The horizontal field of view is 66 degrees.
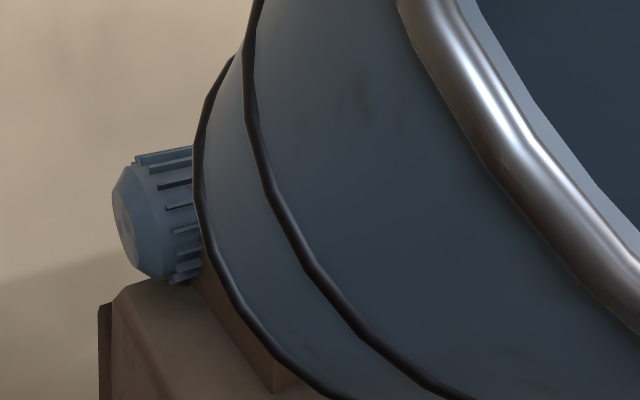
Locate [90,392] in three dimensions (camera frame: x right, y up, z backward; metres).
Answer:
(-0.369, -0.309, -0.796)

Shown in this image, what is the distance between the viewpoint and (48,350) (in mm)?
718

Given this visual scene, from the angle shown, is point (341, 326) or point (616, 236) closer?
point (616, 236)

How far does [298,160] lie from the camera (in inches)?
6.49

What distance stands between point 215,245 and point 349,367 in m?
0.089

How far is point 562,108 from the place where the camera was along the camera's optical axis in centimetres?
35.3

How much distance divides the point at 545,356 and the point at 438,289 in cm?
3.3

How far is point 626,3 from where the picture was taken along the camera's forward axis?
0.973 feet

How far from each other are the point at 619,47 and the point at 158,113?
53.1cm

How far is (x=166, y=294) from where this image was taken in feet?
1.626

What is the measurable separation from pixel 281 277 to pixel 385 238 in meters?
0.073

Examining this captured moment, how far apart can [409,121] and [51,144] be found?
591mm

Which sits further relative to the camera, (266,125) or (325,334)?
(325,334)

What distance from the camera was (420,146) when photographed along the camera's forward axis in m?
0.119

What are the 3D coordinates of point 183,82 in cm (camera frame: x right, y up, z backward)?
(-18.2, 15.6, -65.9)

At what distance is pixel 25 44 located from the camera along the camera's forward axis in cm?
53.7

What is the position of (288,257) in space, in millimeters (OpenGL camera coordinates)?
(-12, -22, -192)

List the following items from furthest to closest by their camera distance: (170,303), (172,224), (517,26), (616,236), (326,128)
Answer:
(170,303)
(172,224)
(517,26)
(326,128)
(616,236)

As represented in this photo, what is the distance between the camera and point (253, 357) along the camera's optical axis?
41.0cm

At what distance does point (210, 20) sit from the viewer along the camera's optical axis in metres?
0.643

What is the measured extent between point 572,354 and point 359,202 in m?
0.069

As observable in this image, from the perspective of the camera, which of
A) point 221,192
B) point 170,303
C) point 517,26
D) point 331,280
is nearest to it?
point 331,280

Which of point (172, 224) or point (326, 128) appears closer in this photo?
point (326, 128)
